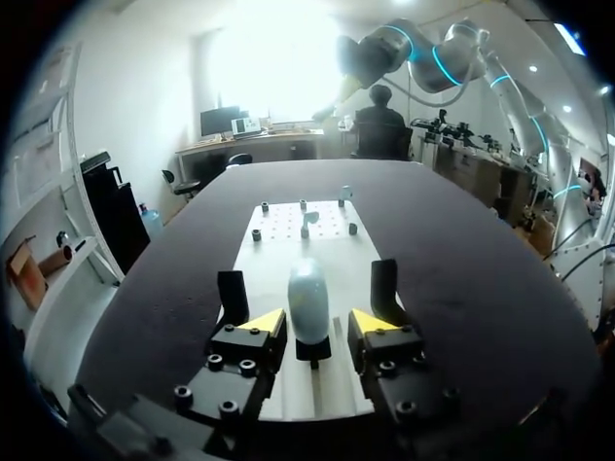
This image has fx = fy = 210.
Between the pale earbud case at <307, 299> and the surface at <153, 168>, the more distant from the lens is the surface at <153, 168>.
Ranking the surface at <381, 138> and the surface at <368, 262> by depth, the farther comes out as the surface at <381, 138>.
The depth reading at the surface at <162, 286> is 19 centimetres.
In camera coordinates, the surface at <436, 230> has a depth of 26 centimetres.
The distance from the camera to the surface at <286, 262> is 21 centimetres.
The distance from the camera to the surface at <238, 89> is 222 centimetres.
